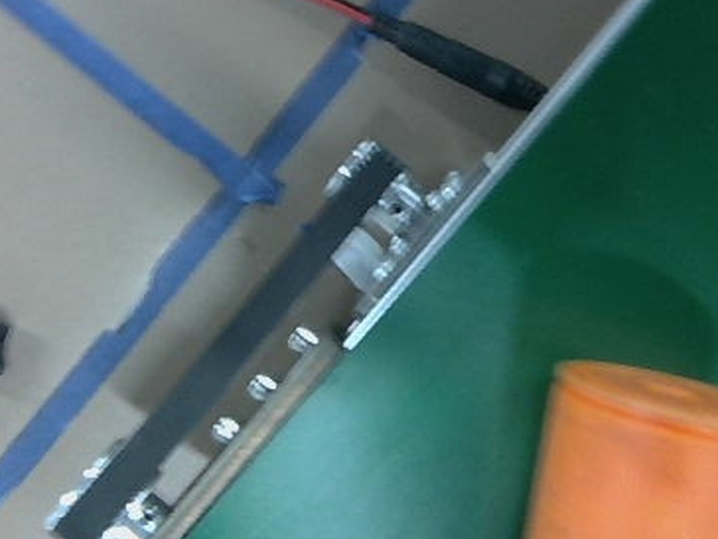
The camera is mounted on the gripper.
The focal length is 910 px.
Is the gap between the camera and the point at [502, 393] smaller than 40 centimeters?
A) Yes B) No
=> A
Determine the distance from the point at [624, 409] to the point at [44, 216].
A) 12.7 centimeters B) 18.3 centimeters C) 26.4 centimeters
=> B
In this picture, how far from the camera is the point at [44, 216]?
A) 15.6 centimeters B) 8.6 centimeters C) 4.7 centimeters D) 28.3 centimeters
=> D
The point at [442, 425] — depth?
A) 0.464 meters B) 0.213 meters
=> B
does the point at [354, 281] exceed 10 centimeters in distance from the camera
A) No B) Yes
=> B
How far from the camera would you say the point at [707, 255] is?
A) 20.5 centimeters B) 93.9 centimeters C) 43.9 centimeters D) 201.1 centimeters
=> A
